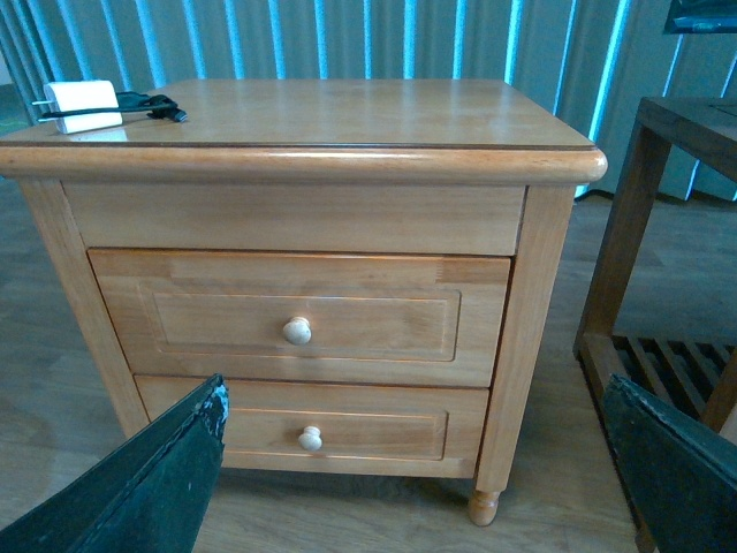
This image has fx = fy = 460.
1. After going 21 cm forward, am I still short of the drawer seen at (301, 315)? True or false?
true
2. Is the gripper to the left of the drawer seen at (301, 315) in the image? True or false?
false
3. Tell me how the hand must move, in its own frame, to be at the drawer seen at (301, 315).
left 7.2 cm, down 16.8 cm and forward 27.4 cm
